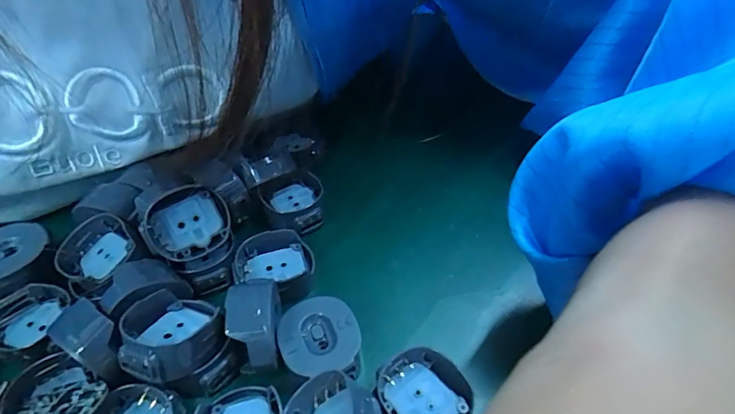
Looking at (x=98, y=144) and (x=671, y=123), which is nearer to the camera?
(x=671, y=123)

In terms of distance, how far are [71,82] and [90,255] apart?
0.199 feet

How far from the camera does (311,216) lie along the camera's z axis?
190 mm

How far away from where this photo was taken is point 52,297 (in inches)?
6.65

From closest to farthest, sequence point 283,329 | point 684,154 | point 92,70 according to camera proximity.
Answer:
1. point 684,154
2. point 283,329
3. point 92,70

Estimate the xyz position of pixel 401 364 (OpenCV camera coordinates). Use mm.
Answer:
(10, 48, 143)

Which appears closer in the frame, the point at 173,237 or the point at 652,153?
the point at 652,153

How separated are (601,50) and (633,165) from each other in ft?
0.309

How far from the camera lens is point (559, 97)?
0.180 meters

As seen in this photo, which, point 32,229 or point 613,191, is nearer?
point 613,191

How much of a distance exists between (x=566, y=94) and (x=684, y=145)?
101 millimetres

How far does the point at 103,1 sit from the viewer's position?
0.487ft

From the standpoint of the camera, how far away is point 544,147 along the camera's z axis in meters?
0.116

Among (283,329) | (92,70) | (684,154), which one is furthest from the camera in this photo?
(92,70)

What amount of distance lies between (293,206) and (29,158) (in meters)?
0.096

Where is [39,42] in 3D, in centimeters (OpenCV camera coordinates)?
(-10.7, -5.4, 15.7)

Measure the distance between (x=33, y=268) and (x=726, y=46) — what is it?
0.782 ft

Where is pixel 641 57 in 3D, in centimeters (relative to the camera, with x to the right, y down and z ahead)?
(9.3, -5.0, 15.5)

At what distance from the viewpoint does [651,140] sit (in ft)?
0.292

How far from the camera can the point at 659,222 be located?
0.086 meters

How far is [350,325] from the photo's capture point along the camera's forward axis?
14.8 cm

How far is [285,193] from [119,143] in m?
0.065

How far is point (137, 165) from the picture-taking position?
0.191 m
